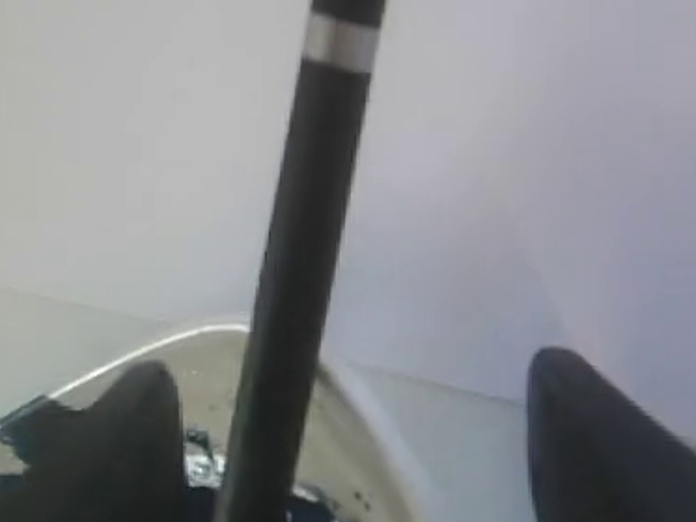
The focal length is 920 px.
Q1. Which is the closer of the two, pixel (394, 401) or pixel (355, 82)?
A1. pixel (355, 82)

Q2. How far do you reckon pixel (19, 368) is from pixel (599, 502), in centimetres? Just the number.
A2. 20.0

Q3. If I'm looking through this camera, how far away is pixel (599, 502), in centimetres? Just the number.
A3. 9.3

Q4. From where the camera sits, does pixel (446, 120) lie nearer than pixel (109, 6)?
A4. yes

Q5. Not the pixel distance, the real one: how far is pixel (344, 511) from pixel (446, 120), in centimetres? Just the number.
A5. 7.0

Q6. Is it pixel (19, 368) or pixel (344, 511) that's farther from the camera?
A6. pixel (19, 368)

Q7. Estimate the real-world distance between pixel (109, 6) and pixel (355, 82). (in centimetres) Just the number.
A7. 12.7

